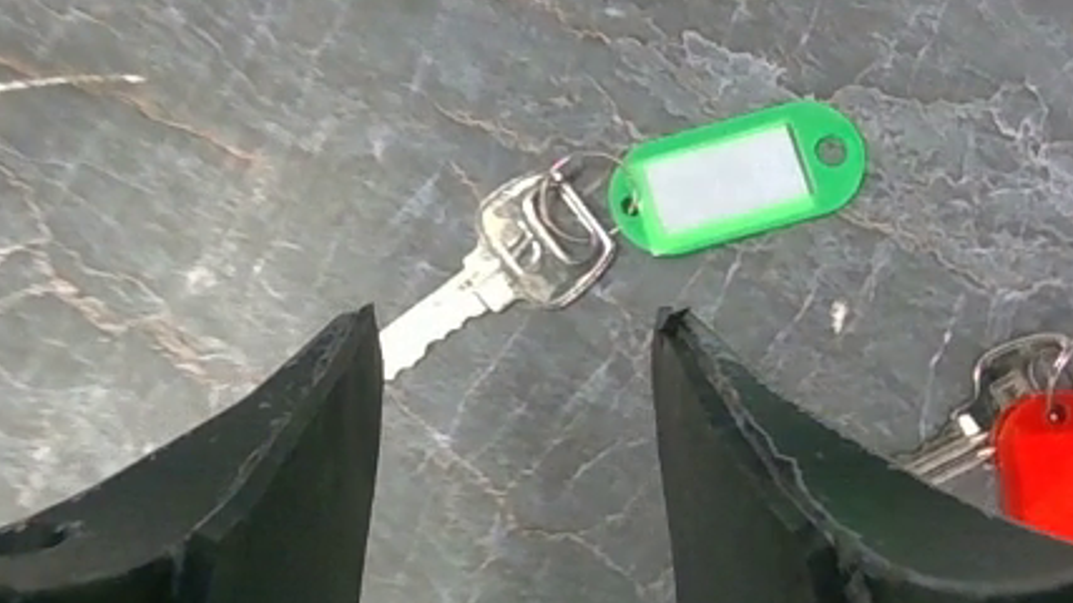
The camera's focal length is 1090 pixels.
If this photo were mirrored left-to-right, would the tiny green-headed key @ (757, 172) appear on the right or left of the red key @ (1054, 435)?
Answer:
right
In a horizontally flipped copy of this photo, which side of the tiny green-headed key @ (757, 172) would the red key @ (1054, 435) be on: left or right?
Answer:
left
